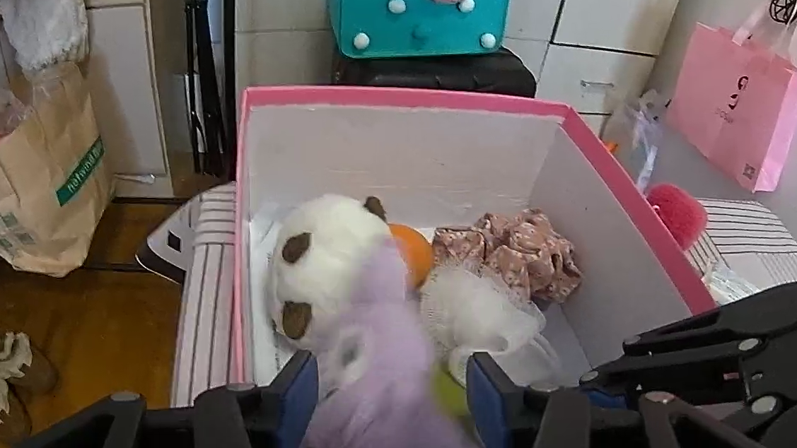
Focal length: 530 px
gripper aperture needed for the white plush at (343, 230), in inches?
About 1.7 in.
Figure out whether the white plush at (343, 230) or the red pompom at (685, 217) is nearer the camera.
The white plush.
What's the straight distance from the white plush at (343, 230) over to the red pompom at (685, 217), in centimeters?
About 30.7 cm.
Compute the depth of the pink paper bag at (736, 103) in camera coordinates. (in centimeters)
About 87.1 cm.
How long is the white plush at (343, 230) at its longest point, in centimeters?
About 7.4 cm.
